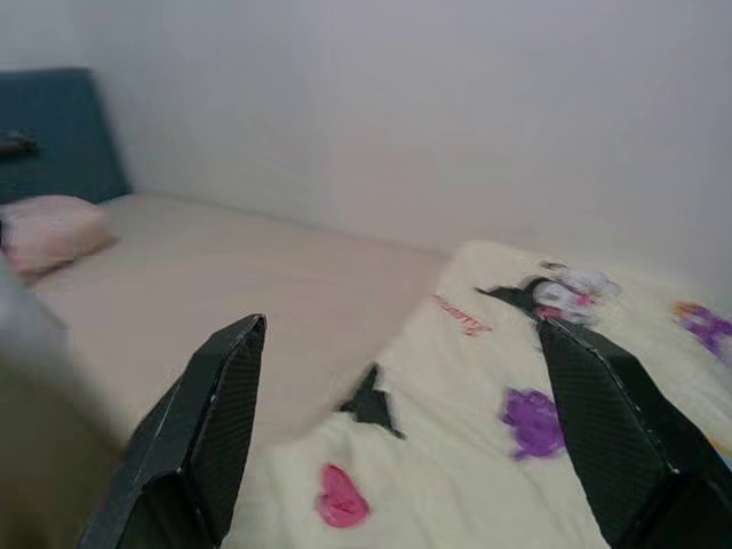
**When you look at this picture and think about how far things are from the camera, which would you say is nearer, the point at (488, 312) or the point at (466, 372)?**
The point at (466, 372)

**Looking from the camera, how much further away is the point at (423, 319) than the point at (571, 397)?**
About 29.2 in

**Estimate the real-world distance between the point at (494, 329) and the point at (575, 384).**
About 29.6 in

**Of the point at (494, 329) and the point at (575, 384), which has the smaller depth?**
The point at (575, 384)

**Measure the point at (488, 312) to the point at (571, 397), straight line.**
About 30.9 in

